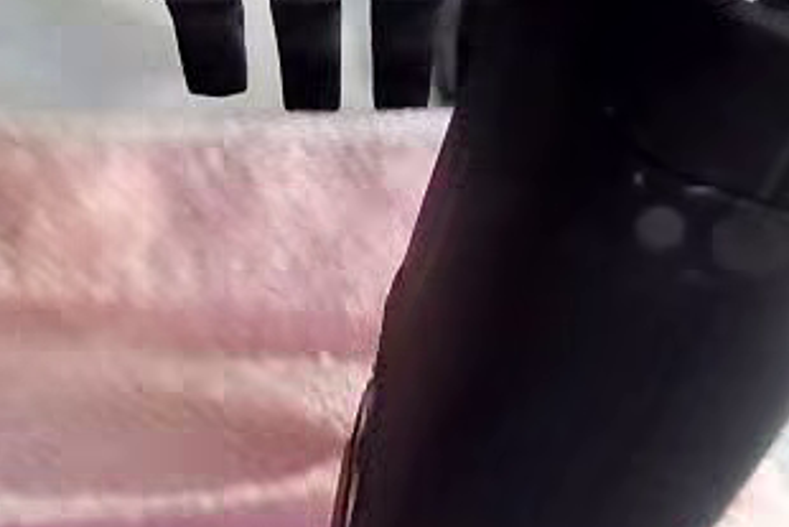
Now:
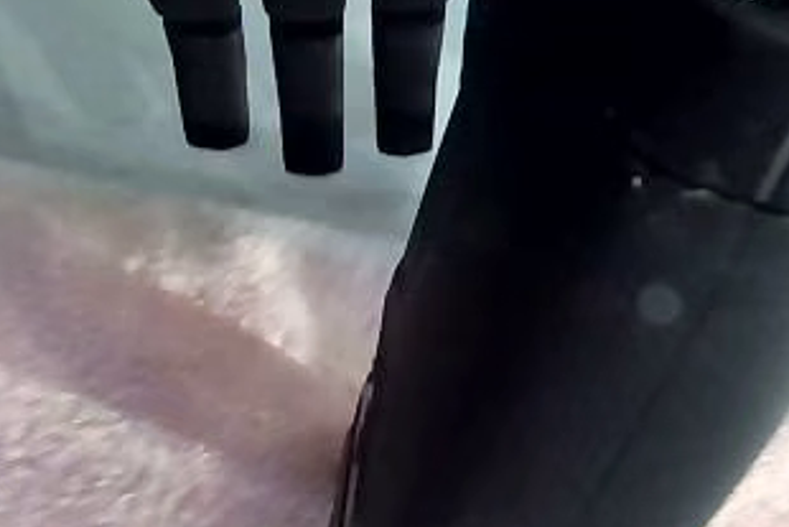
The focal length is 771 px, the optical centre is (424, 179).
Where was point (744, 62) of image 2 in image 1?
on the gripper
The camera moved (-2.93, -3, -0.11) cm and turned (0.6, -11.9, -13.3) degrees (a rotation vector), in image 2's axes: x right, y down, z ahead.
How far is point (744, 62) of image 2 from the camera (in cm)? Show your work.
In image 1: it moves with the camera, so can't triangulate
Estimated depth ≈ 4.8 cm
